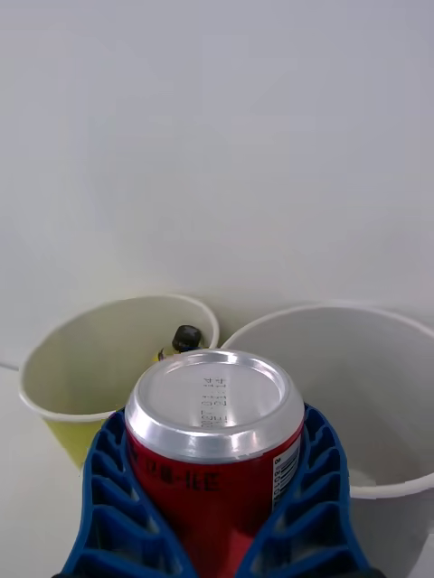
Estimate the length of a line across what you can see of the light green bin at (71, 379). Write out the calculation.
Physical size ≈ 19.7 cm
Edge pixels: (43, 419), (182, 295)
Size in pixels = √((182 - 43)² + (419 - 295)²) = 186 px
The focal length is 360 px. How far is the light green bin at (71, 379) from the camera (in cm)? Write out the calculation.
Depth = focal length · physical size / size in pixels = 360 · 19.7 / 186 = 38.1 cm
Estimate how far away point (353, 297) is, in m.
0.361
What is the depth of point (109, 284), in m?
0.486
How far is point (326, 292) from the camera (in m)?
0.367
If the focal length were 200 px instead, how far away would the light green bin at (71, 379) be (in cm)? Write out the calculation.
Depth = focal length · physical size / size in pixels = 200 · 19.7 / 186 = 21.2 cm
